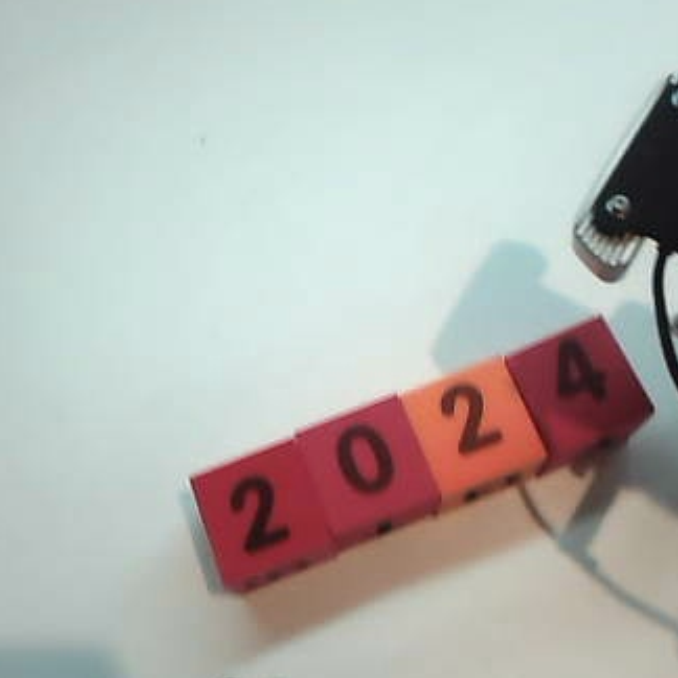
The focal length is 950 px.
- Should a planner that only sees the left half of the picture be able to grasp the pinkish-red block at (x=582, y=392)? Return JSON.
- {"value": "no"}
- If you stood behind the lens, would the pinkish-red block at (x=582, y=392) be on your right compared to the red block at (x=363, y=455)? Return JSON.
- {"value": "yes"}
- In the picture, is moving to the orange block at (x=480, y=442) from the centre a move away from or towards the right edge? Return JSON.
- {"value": "towards"}
